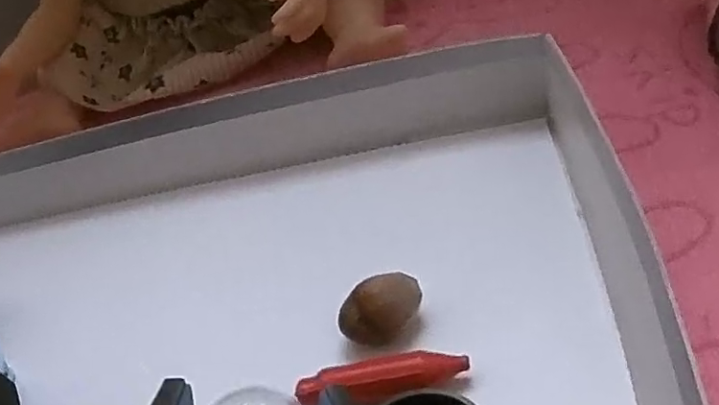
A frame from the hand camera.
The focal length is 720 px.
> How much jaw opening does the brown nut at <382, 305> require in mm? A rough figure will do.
18 mm
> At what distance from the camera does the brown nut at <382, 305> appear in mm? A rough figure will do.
191 mm
